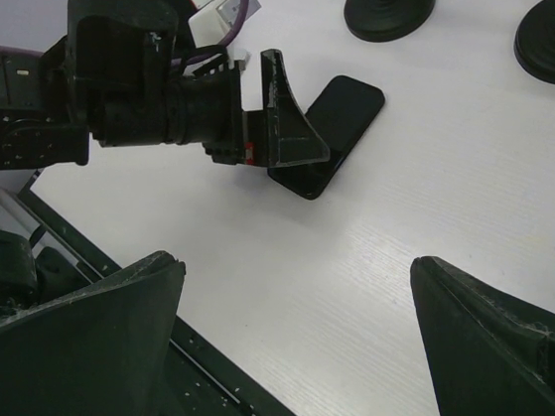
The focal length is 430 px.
left shift needed to align gripper with the dark phone?
no

depth from camera for the dark phone
No need to be exact.
0.49 m

